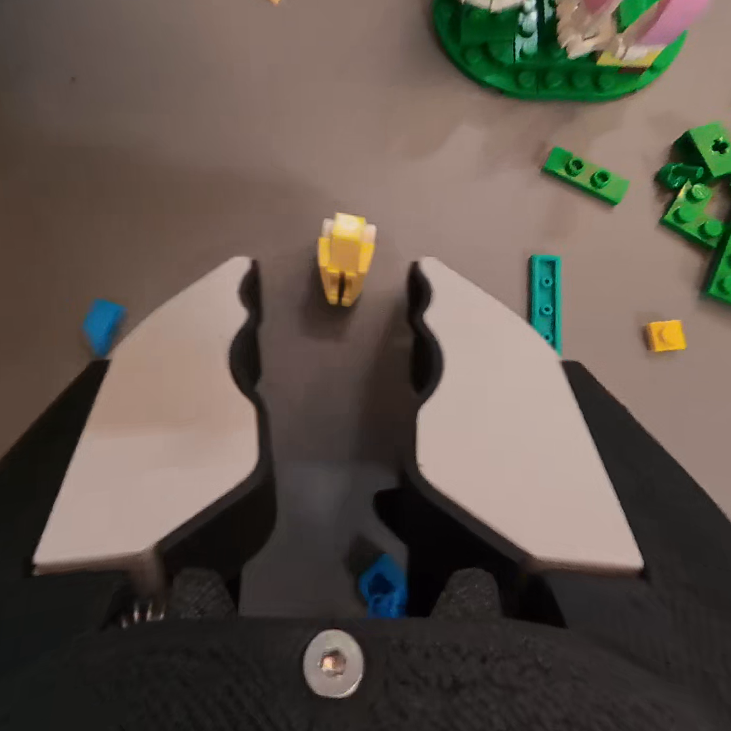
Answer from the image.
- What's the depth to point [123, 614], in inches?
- 2.5 inches
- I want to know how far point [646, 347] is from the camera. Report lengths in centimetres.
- 15.4 centimetres
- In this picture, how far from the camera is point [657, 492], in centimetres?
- 7.5 centimetres
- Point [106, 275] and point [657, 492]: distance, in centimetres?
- 14.6 centimetres
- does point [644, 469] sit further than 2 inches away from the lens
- yes
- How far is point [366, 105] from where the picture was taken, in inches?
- 6.2 inches
